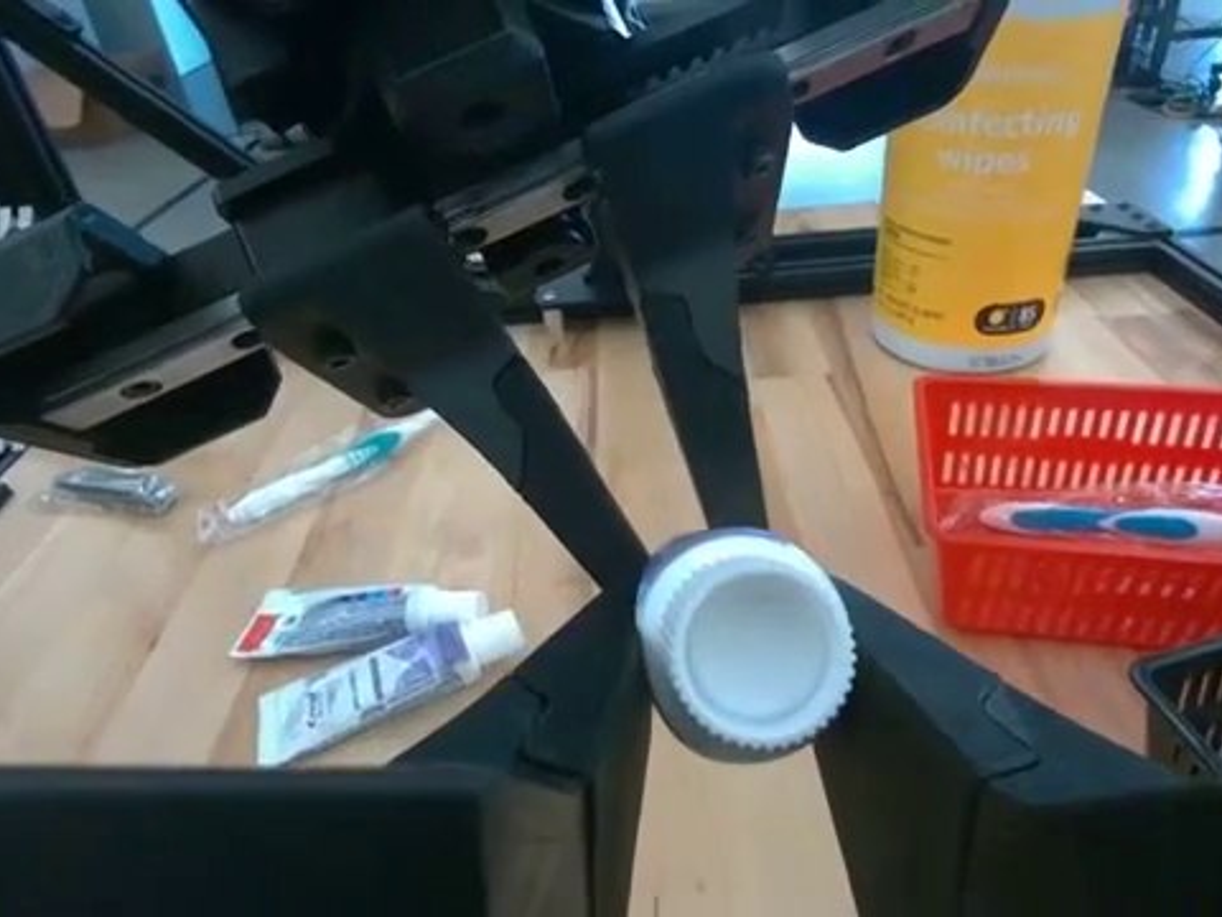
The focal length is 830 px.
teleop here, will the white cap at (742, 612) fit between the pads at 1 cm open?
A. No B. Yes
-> A.
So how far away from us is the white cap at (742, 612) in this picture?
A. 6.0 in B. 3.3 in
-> B.
